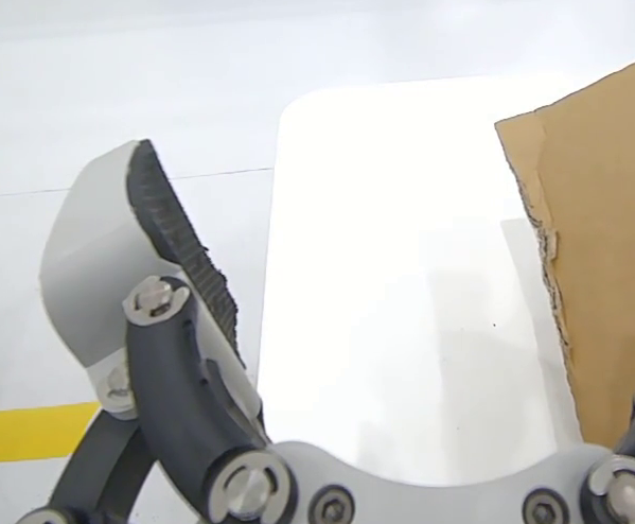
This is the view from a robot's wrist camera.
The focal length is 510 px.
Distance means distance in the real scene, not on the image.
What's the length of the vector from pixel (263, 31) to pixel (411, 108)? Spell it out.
one hundred sixty-three centimetres
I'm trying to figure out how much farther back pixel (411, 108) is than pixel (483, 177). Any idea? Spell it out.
six centimetres
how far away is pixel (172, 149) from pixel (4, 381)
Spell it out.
sixty-nine centimetres
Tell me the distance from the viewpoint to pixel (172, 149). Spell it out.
one hundred fifty-seven centimetres
